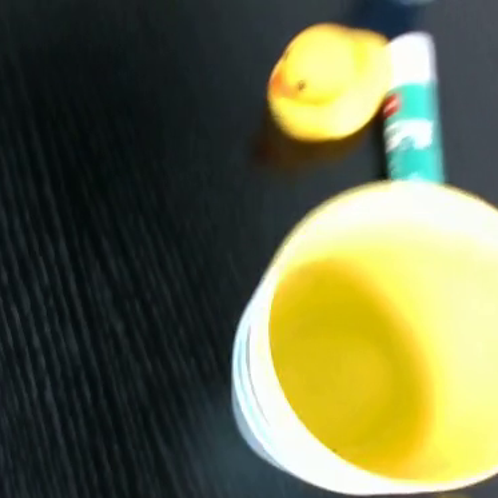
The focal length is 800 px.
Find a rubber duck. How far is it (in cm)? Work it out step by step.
Pixel: (330, 79)
Edges: (269, 82), (389, 82)
Span in pixels = 389 − 269 = 120 px
Physical span ≈ 5.4 cm
Depth = focal length × physical span ÷ span in pixels = 800 × 5.4 ÷ 120 = 36.0 cm
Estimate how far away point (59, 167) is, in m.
0.35
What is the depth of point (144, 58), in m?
0.37
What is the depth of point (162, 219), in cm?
35.3
